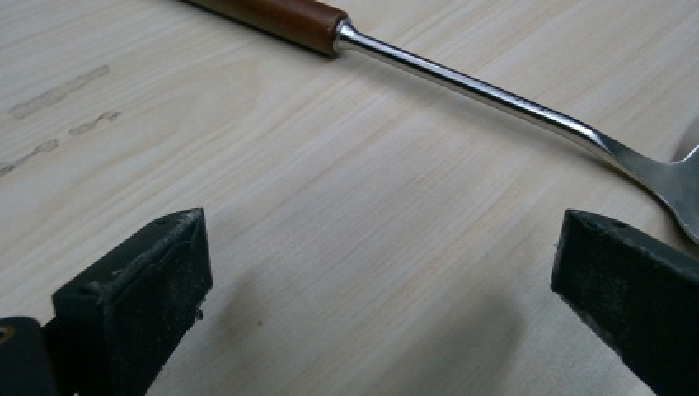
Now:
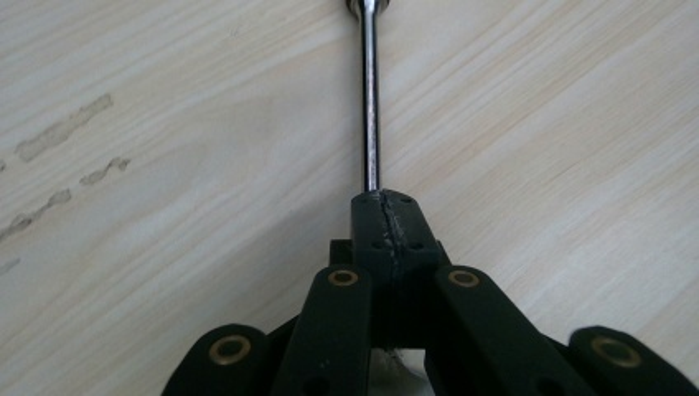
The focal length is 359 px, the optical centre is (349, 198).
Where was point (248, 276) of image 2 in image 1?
[233, 202]
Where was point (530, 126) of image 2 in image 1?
[496, 66]
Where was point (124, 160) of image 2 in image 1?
[114, 113]
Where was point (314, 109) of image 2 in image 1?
[297, 65]
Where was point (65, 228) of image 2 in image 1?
[47, 172]
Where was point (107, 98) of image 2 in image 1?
[105, 68]
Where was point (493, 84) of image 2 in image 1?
[457, 40]
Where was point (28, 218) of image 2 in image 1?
[11, 165]
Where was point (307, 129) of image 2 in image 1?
[291, 80]
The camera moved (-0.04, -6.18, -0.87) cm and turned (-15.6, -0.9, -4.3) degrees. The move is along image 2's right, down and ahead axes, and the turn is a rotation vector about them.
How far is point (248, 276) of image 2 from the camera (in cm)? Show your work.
Match in image 1: (233, 202)
Lens distortion: small
Corrected for the turn = (233, 202) rotated by (15.6, 0.9, 4.3) degrees = (239, 93)
Shift in y = 93 - 276 = -183 px
Pixels from centre = 93 - 198 = -105 px
Depth = (focal length × move down - pixels from centre × move ahead) / shift = (359 × (-6.18) - (-105) × (-0.87)) / (-183) = (-2218.62 - 91.35) / (-183) = -2309.97 / (-183) = 12.6 cm
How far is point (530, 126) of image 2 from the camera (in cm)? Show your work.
Match in image 1: (496, 66)
Lens distortion: small
Corrected for the turn = (496, 66) rotated by (15.6, 0.9, 4.3) degrees = (541, -48)
Shift in y = -48 - 126 = -174 px
Pixels from centre = -48 - 198 = -246 px
Depth = (focal length × move down - pixels from centre × move ahead) / shift = (359 × (-6.18) - (-246) × (-0.87)) / (-174) = (-2218.62 - 214.02) / (-174) = -2432.64 / (-174) = 14.0 cm
